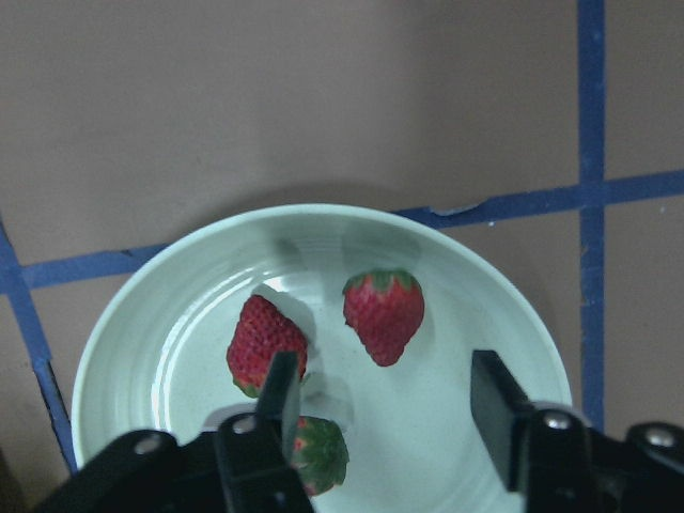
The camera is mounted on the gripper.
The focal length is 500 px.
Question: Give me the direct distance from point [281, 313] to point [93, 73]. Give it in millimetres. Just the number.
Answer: 113

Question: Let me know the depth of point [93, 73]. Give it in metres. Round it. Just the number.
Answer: 0.18

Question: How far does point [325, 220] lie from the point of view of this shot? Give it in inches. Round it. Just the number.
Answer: 7

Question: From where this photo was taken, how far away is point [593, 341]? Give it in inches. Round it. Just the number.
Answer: 8

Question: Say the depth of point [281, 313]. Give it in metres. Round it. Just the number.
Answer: 0.20

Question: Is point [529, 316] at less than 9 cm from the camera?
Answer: no

